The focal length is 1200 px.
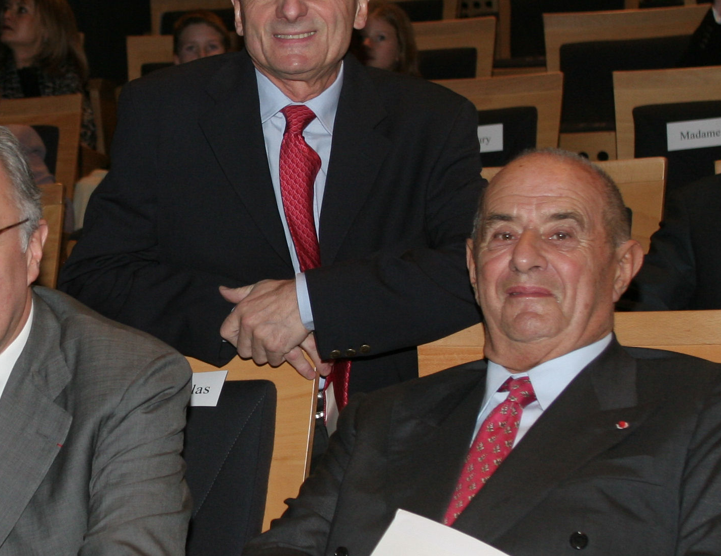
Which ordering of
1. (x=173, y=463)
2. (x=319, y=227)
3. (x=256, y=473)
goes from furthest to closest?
(x=319, y=227)
(x=256, y=473)
(x=173, y=463)

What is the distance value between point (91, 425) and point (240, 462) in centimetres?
38

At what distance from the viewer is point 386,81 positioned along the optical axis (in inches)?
99.0

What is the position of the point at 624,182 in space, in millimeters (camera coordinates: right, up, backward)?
(700, 253, -3259)

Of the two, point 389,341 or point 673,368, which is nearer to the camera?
point 673,368

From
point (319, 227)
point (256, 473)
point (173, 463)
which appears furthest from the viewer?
point (319, 227)

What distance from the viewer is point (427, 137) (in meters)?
2.42

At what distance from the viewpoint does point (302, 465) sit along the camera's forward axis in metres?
2.08

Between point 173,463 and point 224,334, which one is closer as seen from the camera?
point 173,463

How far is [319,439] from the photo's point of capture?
2.24m

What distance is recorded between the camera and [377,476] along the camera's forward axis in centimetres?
184

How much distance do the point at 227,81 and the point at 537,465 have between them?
1.12m

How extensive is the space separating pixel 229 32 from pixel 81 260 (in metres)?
2.91

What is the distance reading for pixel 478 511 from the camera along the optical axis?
1676 mm

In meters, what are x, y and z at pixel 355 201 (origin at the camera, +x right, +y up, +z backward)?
(-0.01, 0.15, -2.35)

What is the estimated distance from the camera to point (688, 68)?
4.05m

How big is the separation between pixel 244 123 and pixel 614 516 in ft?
3.75

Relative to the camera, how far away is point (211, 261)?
93.1 inches

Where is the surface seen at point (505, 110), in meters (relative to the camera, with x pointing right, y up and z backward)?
(0.48, 0.56, -4.07)

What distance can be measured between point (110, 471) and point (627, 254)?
906mm

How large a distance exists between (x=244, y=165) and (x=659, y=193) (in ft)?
4.29

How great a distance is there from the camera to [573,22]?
17.9 feet
